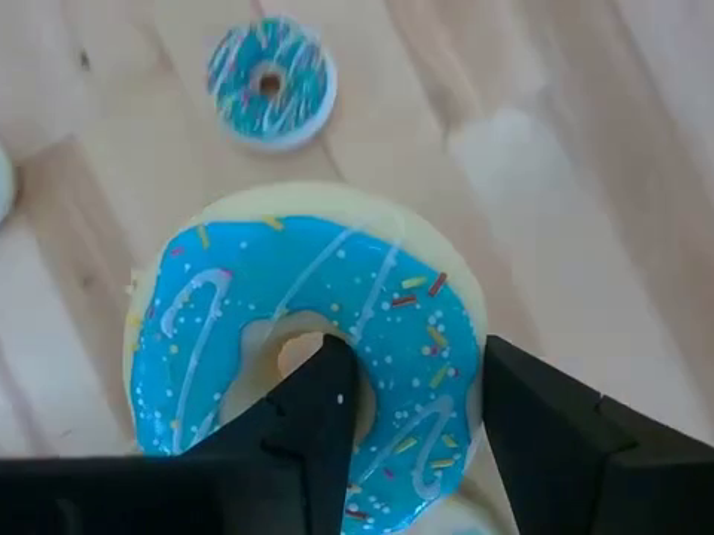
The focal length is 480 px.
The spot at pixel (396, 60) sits 190 mm from the camera.
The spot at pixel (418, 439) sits 97 mm from the camera.
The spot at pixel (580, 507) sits 63 mm from the camera.
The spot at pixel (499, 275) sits 188 mm from the camera.
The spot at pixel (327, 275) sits 93 mm from the camera.
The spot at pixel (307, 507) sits 61 mm from the camera.
